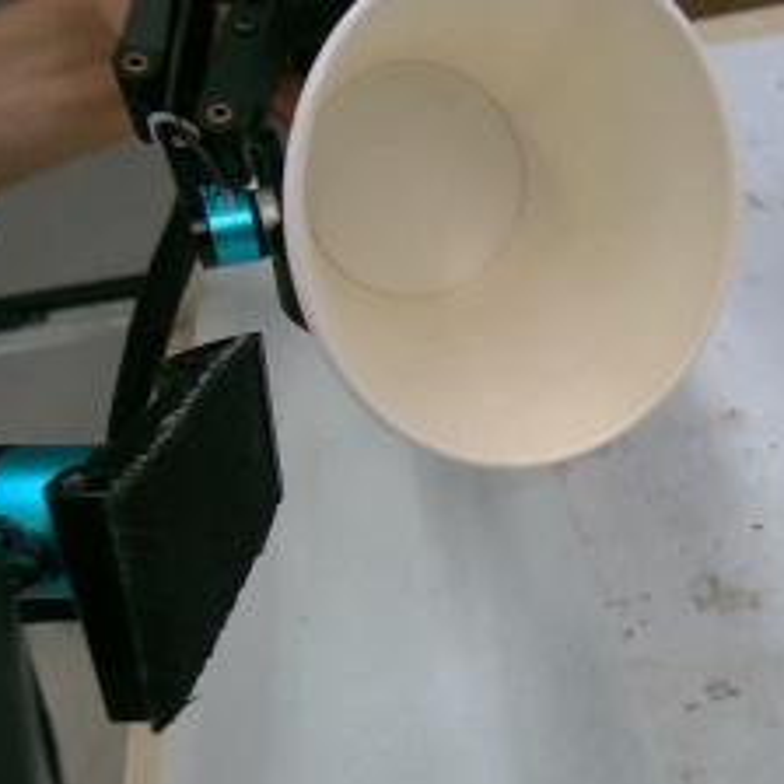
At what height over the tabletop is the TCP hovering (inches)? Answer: About 5.1 inches.
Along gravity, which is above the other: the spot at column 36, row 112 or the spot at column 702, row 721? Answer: The spot at column 36, row 112.
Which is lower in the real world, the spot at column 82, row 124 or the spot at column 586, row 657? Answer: The spot at column 586, row 657.
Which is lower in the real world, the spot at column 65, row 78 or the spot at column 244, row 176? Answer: The spot at column 65, row 78.
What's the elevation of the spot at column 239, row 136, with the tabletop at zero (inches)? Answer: About 5.7 inches.
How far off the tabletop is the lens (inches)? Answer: About 8.6 inches.
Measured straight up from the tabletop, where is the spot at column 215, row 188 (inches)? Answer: About 5.4 inches.
